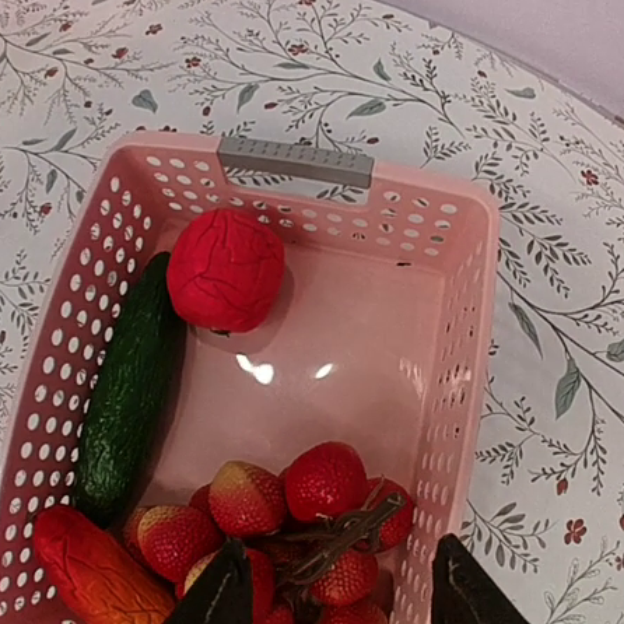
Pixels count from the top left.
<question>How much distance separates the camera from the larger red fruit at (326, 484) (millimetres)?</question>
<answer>190</answer>
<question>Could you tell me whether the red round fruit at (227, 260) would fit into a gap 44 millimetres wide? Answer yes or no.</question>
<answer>no</answer>
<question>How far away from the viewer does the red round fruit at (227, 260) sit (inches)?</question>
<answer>9.0</answer>
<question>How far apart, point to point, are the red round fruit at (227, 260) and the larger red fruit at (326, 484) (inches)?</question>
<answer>4.6</answer>
